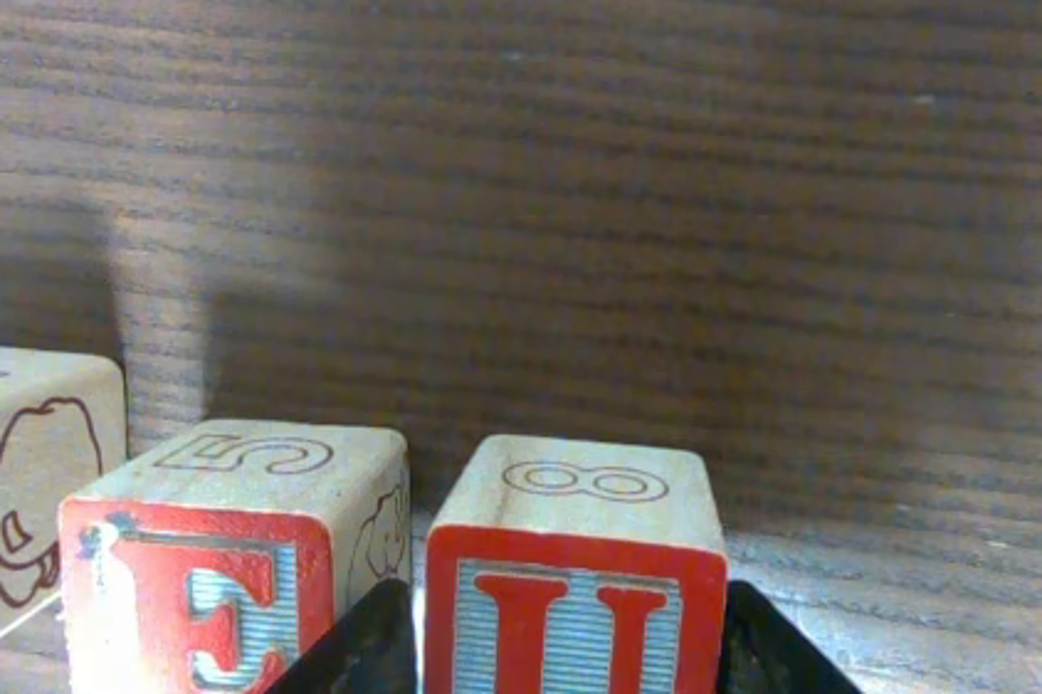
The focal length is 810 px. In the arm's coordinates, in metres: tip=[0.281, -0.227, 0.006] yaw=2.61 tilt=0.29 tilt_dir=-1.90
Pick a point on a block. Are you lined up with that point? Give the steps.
Block: at (579, 574)
Spot straight below the gripper: (546, 627)
Gap right in the picture ~ 0.004 m
Gap up in the picture ~ 0.014 m
Picture right, in the arm's axes = (cos(yaw), sin(yaw)) = (cos(2.61), sin(2.61)) = (-0.862, 0.507)
Picture up, in the arm's axes = (-sin(yaw), cos(yaw)) = (-0.507, -0.862)
Move = gap right * picture right + gap up * picture up = 0.004 * (-0.862, 0.507) + 0.014 * (-0.507, -0.862) = (-0.011, -0.010) m
New position = tip + move = (0.281, -0.227) + (-0.011, -0.010) = (0.270, -0.237) m
Length of the move = sqrt((-0.011)**2 + (-0.010)**2) = 0.015 m
Lined up (within 0.02 m)? 0.015 < 0.02, so yes
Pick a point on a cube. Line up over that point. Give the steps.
Cube: at (233, 539)
Spot straight below the gripper: (546, 627)
Gap right in the picture ~ -0.032 m
Gap up in the picture ~ 0.015 m
Picture right, in the arm's axes = (cos(yaw), sin(yaw)) = (cos(2.61), sin(2.61)) = (-0.862, 0.507)
Picture up, in the arm's axes = (-sin(yaw), cos(yaw)) = (-0.507, -0.862)
Move = gap right * picture right + gap up * picture up = -0.032 * (-0.862, 0.507) + 0.015 * (-0.507, -0.862) = (0.020, -0.029) m
New position = tip + move = (0.281, -0.227) + (0.020, -0.029) = (0.301, -0.256) m
Length of the move = sqrt(0.020**2 + (-0.029)**2) = 0.035 m
Lined up before the move (within 0.02 m)? 0.035 >= 0.02, so no
